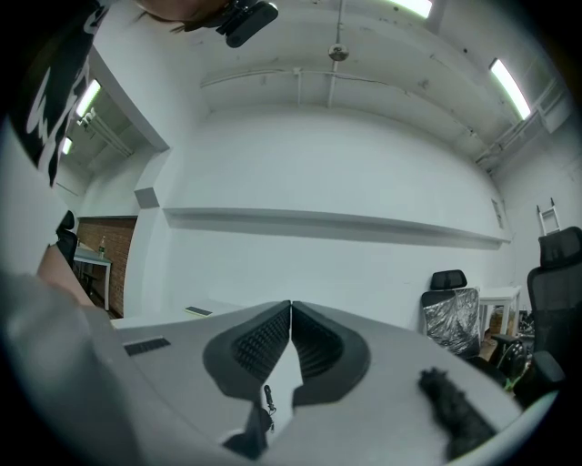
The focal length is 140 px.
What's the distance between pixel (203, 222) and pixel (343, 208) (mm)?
1114

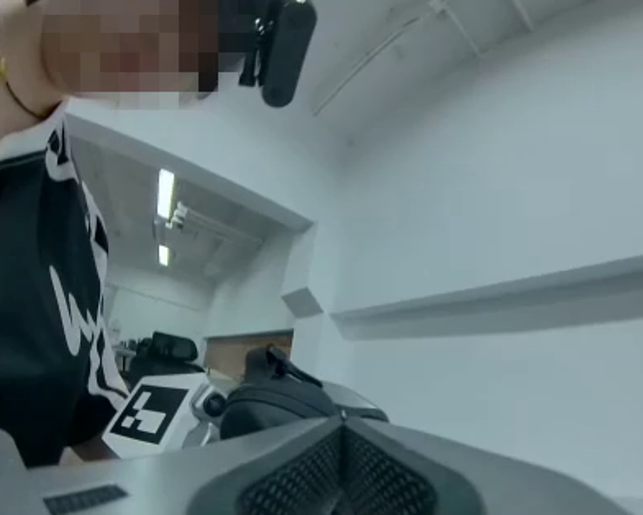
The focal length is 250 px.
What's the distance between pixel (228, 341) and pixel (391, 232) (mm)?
3445

